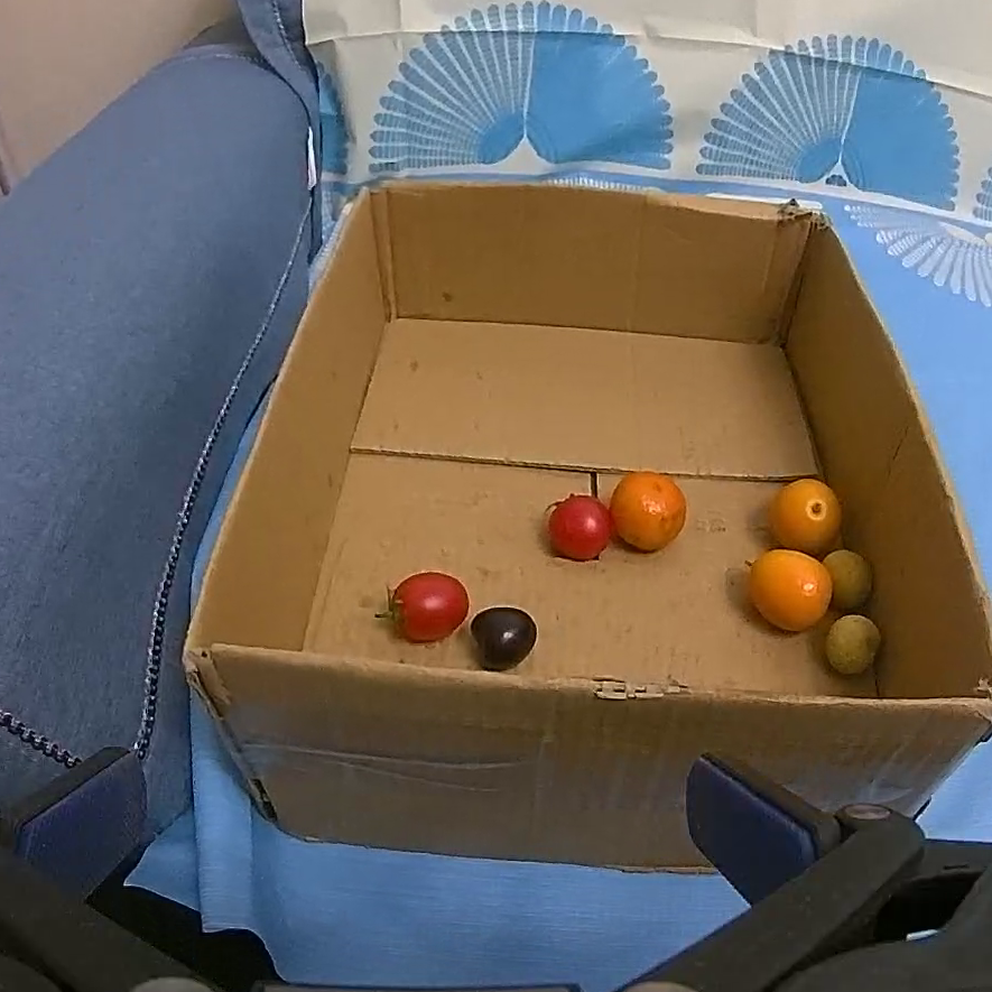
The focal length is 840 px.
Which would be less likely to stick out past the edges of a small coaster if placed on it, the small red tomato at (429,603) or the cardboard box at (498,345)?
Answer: the small red tomato
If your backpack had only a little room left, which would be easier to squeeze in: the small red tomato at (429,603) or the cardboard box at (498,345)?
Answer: the small red tomato
